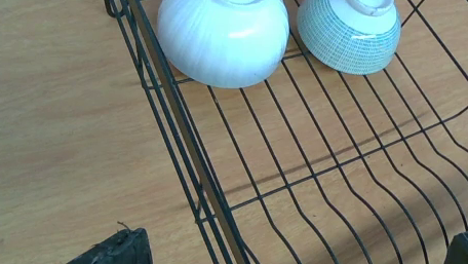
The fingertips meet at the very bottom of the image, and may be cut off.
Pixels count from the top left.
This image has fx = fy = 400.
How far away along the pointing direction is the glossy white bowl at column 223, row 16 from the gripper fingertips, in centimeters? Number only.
24.0

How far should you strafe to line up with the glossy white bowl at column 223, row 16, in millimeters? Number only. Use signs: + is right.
-60

